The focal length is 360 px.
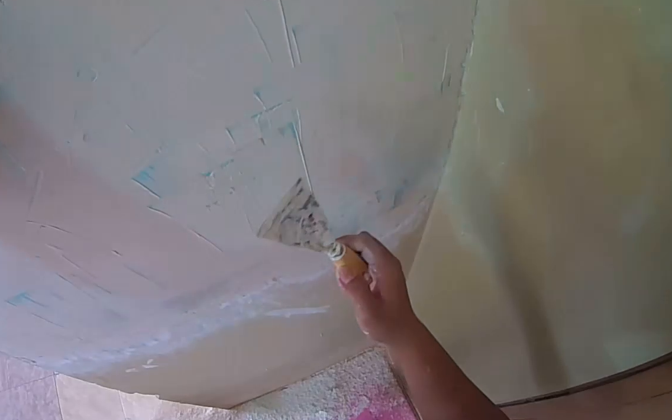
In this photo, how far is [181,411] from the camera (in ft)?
4.18

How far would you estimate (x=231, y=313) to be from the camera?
527mm

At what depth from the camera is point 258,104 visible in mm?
264

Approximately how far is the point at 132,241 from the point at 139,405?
4.778ft

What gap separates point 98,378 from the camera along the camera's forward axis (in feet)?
1.63

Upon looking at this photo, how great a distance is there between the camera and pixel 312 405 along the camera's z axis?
52.41 inches

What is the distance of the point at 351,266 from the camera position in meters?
0.35

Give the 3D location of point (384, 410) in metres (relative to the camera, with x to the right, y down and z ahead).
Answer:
(0.234, 0.816, 1.327)

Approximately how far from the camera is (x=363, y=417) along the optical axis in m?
1.30

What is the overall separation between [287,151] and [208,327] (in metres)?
0.35

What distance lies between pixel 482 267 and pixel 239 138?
399mm

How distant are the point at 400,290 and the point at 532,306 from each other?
191mm

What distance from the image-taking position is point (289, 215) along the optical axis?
292mm

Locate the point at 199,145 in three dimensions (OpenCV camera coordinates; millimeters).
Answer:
(-105, -51, 265)

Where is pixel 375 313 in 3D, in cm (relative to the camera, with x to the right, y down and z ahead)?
(4.2, 10.1, 34.7)

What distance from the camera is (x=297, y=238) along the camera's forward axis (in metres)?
0.31

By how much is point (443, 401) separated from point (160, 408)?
1.42m
